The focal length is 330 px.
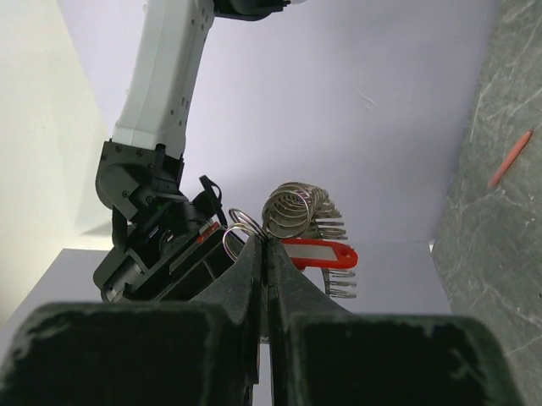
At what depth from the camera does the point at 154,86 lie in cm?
32.3

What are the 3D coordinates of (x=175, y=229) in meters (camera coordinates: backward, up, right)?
(-0.300, -0.022, -0.086)

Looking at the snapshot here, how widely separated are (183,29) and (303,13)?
39.3 cm

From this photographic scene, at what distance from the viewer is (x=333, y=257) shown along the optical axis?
15.5 centimetres

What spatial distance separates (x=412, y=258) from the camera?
3.179ft

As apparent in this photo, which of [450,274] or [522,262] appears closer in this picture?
[522,262]

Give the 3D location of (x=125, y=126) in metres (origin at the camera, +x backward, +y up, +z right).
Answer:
(-0.320, 0.076, -0.140)

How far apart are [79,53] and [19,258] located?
0.900 metres

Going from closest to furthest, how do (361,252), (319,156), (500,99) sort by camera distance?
(500,99) < (319,156) < (361,252)

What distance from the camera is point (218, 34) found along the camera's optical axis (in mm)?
666

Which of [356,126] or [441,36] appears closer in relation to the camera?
[441,36]

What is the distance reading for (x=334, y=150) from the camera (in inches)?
32.26

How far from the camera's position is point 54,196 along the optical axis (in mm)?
1014

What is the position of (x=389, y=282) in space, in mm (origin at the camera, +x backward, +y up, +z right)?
(-917, -213, 331)

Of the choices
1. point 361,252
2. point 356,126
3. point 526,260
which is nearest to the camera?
point 526,260

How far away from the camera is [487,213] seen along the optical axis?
62.1 cm

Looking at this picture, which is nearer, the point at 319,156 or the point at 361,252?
the point at 319,156

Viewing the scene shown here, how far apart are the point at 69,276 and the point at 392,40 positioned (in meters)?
1.076

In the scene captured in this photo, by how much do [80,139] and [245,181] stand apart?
451 mm

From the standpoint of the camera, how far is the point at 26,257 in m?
1.223

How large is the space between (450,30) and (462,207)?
365 millimetres

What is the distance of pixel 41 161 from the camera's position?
3.056 ft

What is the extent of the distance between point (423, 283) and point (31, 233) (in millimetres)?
1269
